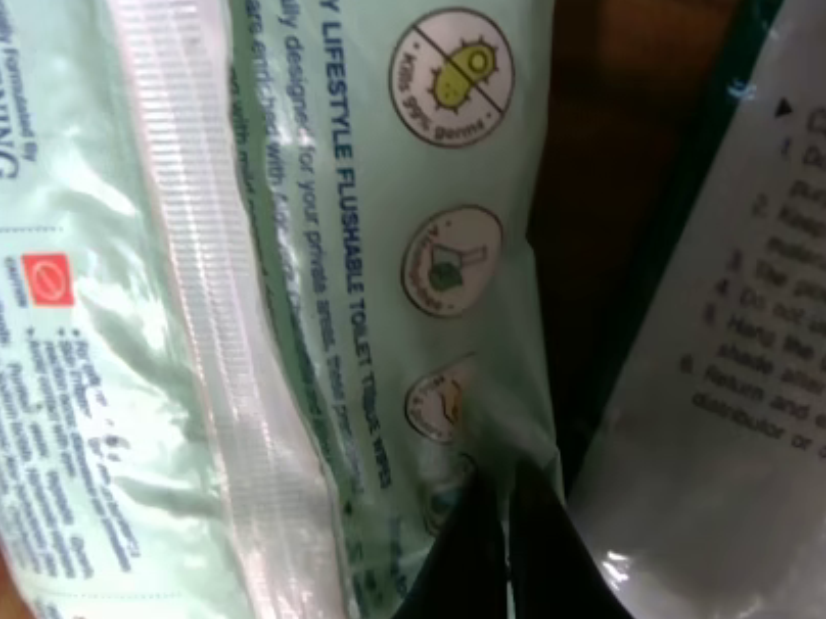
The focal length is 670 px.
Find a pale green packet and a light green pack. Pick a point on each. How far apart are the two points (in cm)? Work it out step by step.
Pale green packet: at (393, 9), depth ~ 6.8 cm
Light green pack: at (211, 532), depth ~ 8.6 cm
Gap across the image ~ 6.6 cm
Depth gap = 8.6 - 6.8 = 1.8 cm
Straight-line distance = sqrt(gap across the image**2 + depth gap**2) = sqrt(6.6**2 + 1.8**2) = 6.8 cm
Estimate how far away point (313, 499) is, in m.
0.09
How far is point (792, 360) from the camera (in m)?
0.08
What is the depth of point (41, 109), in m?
0.07
